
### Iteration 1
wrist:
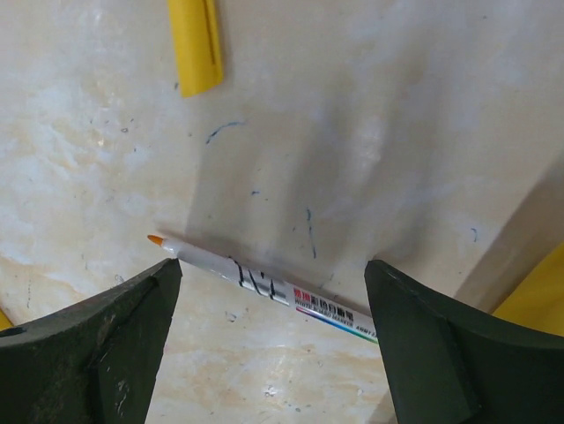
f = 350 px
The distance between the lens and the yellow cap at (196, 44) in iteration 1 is 0.110 metres.

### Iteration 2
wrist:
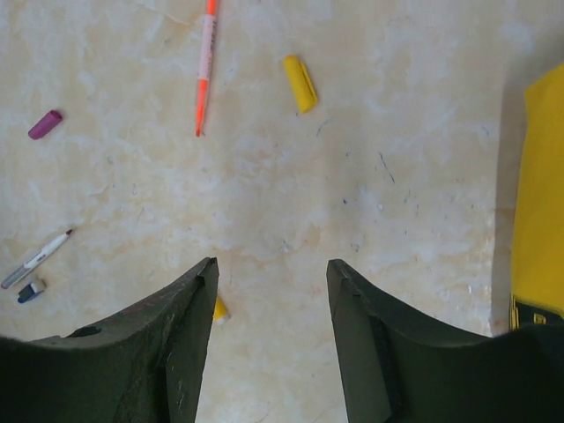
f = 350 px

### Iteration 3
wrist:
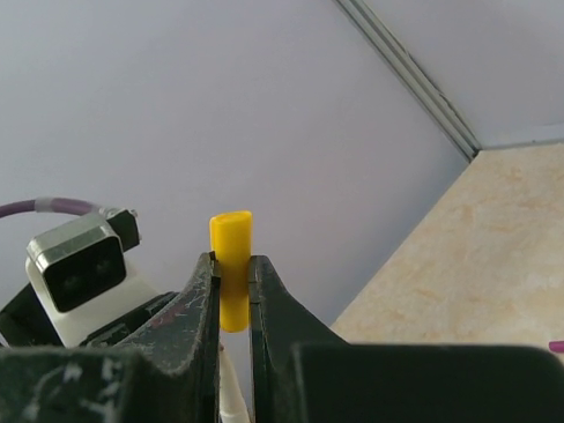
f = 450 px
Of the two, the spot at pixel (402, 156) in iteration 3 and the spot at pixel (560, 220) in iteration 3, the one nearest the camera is the spot at pixel (560, 220) in iteration 3.
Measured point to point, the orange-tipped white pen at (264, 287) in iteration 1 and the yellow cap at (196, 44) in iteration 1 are 0.100 metres apart.

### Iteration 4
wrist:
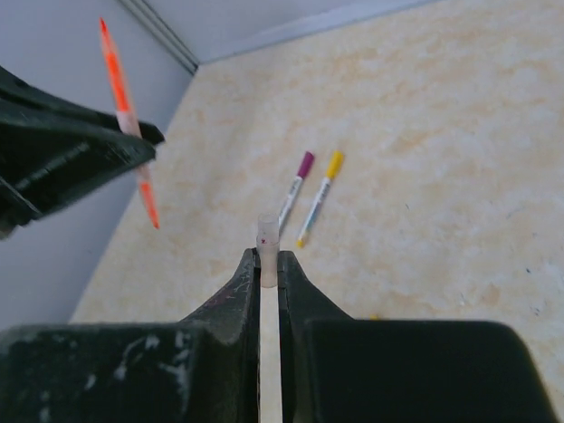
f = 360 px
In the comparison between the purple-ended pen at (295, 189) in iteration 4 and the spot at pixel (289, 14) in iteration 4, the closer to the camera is the purple-ended pen at (295, 189) in iteration 4.
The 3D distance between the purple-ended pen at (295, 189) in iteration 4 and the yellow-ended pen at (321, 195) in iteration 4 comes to 0.046 metres.
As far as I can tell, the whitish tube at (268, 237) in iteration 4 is 0.134 metres from the camera.
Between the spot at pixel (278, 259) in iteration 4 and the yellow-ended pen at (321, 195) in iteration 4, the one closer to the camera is the spot at pixel (278, 259) in iteration 4.
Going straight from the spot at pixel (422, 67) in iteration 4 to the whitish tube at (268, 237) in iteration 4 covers 0.449 metres.
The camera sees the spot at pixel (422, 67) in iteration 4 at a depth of 0.481 metres.
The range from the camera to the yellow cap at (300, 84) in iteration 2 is 0.250 metres.
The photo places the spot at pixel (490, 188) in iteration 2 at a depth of 0.228 metres.
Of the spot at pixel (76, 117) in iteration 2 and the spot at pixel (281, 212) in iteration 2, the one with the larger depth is the spot at pixel (76, 117) in iteration 2.
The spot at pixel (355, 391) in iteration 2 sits 0.099 metres from the camera.
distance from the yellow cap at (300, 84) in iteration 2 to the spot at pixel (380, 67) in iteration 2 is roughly 0.058 metres
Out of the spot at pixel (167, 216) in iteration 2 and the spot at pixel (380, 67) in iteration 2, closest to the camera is the spot at pixel (380, 67) in iteration 2.
